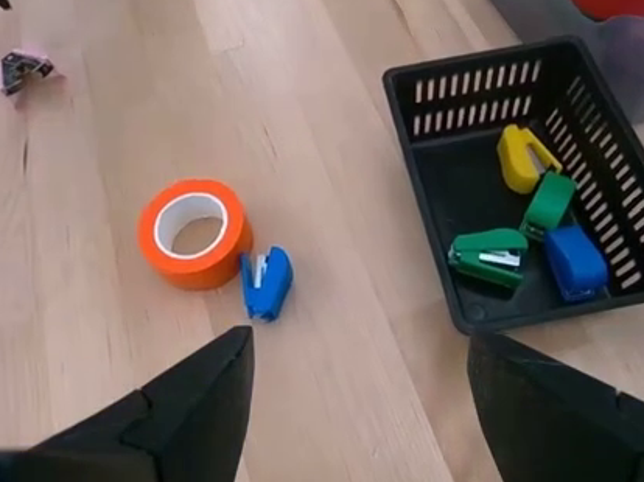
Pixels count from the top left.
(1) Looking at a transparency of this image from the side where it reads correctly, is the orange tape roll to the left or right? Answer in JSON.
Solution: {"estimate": "left"}
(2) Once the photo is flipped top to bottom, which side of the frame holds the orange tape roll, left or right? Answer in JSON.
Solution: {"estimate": "left"}
